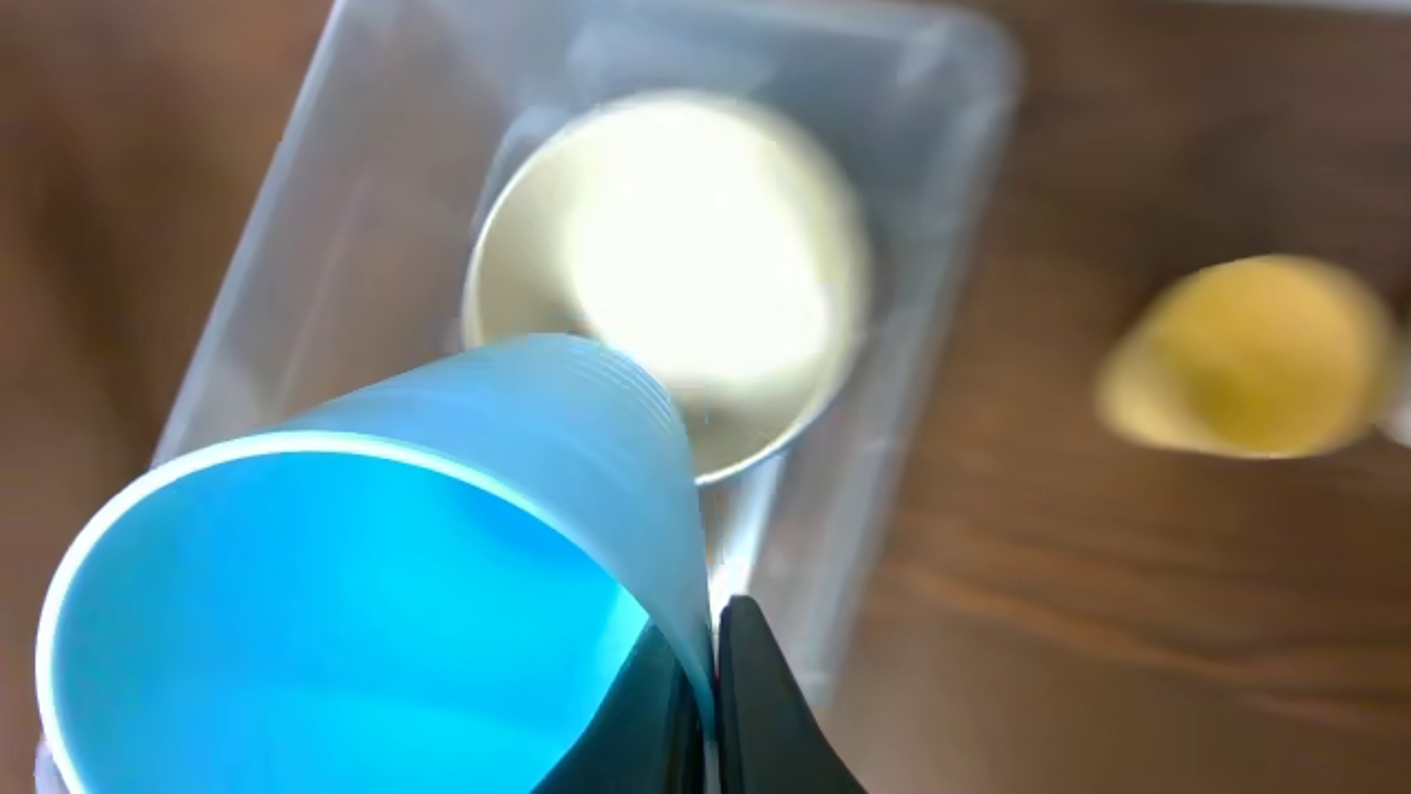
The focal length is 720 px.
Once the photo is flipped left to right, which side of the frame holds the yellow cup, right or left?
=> left
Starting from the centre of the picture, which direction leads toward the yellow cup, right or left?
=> right
